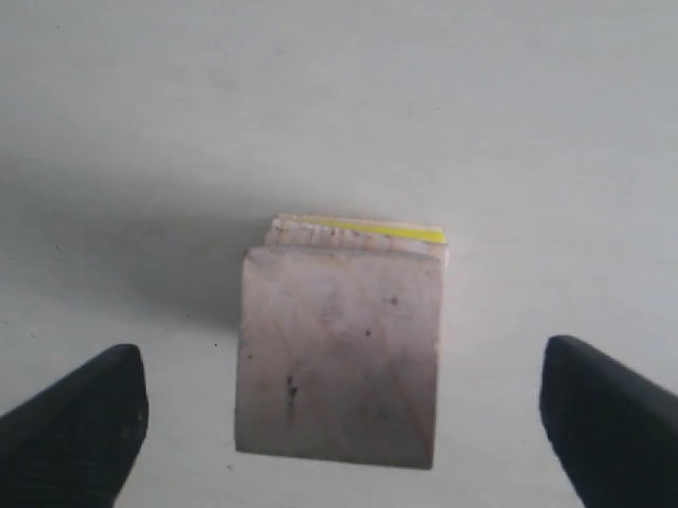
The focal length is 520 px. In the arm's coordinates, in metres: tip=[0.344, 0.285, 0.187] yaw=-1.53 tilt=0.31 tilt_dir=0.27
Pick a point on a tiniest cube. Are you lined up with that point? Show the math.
Tiniest cube: pixel (337, 354)
Where the gripper would land: (344, 380)
Offset right in the picture ≈ -0.001 m
Offset up in the picture ≈ 0.010 m
Picture right, in the arm's axes = (cos(yaw), sin(yaw)) = (cos(-1.53), sin(-1.53)) = (0.041, -0.999)
Picture up, in the arm's axes = (-sin(yaw), cos(yaw)) = (0.999, 0.041)
Move = offset right * picture right + offset up * picture up = -0.001 * (0.041, -0.999) + 0.010 * (0.999, 0.041) = (0.010, 0.001) m
Target = tip + move = (0.344, 0.285) + (0.010, 0.001) = (0.354, 0.286) m
Length of the move = sqrt(0.010^2 + 0.001^2) = 0.010 m
Lined up (within 0.02 m)? 0.010 < 0.02, so yes
